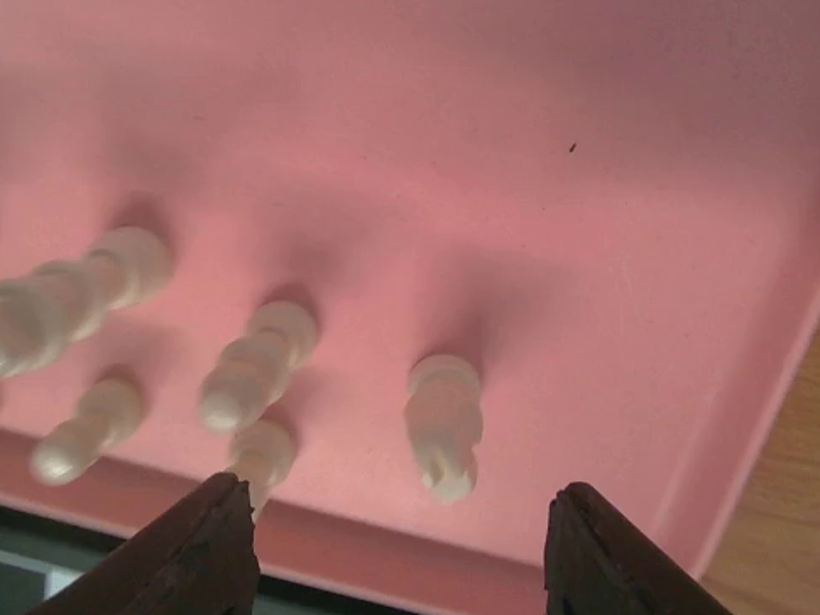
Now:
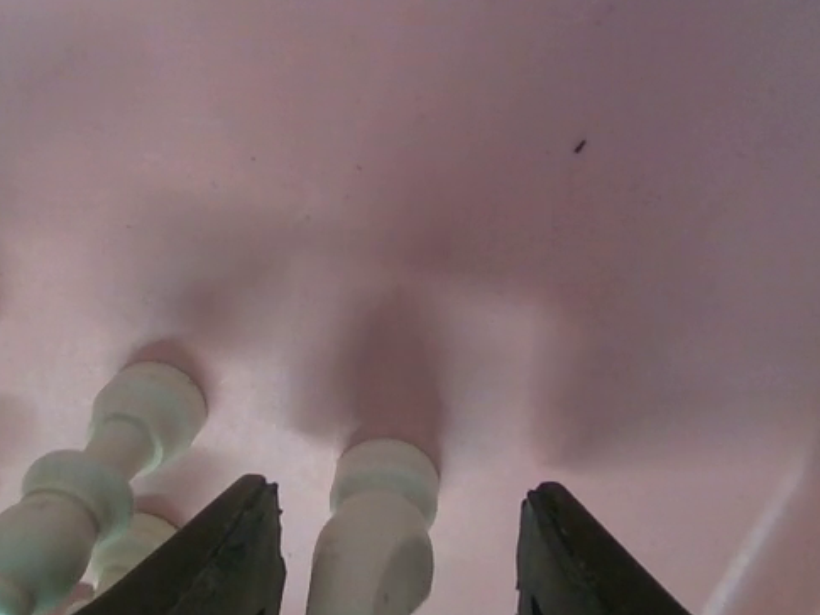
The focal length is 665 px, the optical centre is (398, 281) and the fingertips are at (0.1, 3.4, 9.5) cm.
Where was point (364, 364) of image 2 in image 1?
[431, 299]
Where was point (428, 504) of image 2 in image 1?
[474, 398]
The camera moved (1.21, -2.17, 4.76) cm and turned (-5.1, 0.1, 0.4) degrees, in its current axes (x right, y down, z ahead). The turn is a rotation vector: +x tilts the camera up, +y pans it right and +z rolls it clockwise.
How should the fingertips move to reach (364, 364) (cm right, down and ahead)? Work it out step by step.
Same point in image 1: (431, 299)
Lens distortion: small
With the camera's turn undone = (431, 299) rotated by (5.1, -0.1, -0.4) degrees = (430, 240)
Parallax in y = 240 - 364 = -124 px
Pixels from centre = 240 - 281 = -41 px
Depth = (focal length * move down - pixels from centre * move ahead) / parallax = (665 * (-2.17) - (-41) * 4.76) / (-124) = (-1443.05 - (-195.16)) / (-124) = -1247.89 / (-124) = 10.1 cm
Right of the camera = (x - centre x) * depth / focal length = (364 - 398) * 10.1 / 665 = -0.5 cm
Down from the camera = (y - centre y) * depth / focal length = (364 - 281) * 10.1 / 665 = 1.3 cm
From the fingertips = (right, down, depth) - fingertips = (-0.5, 1.3, 10.1) - (0.1, 3.4, 9.5) = (-0.6, -2.1, 0.6) cm
Would closing now pinch that exact spot? maybe
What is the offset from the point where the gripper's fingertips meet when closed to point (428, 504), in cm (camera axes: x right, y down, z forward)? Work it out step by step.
Same point in image 1: (474, 398)
Lens distortion: small
With the camera's turn undone = (474, 398) rotated by (5.1, -0.1, -0.4) degrees = (473, 337)
Parallax in y = 337 - 504 = -167 px
Pixels from centre = 337 - 281 = 56 px
Depth = (focal length * move down - pixels from centre * move ahead) / parallax = (665 * (-2.17) - 56 * 4.76) / (-167) = (-1443.05 - 266.56) / (-167) = -1709.61 / (-167) = 10.2 cm
Right of the camera = (x - centre x) * depth / focal length = (428 - 398) * 10.2 / 665 = 0.5 cm
Down from the camera = (y - centre y) * depth / focal length = (504 - 281) * 10.2 / 665 = 3.4 cm
From the fingertips = (right, down, depth) - fingertips = (0.5, 3.4, 10.2) - (0.1, 3.4, 9.5) = (0.4, 0.0, 0.7) cm
Would closing now pinch that exact spot? maybe
